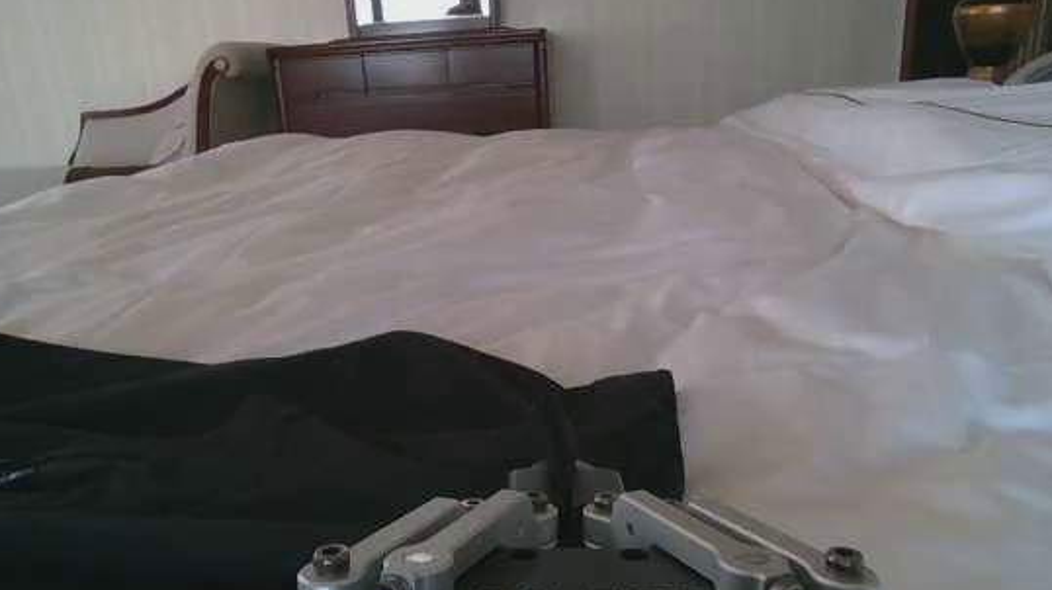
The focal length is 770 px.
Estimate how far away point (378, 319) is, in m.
0.53
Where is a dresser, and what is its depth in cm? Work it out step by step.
Pixel: (468, 81)
Opposite edges: (276, 91), (547, 79)
Size in pixels = √((547 − 276)² + (91 − 79)²) = 271 px
Actual size ≈ 114.3 cm
Distance = focal length × actual size ÷ size in pixels = 770 × 114.3 ÷ 271 = 324.8 cm
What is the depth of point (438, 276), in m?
0.62
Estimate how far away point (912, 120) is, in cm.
87.7
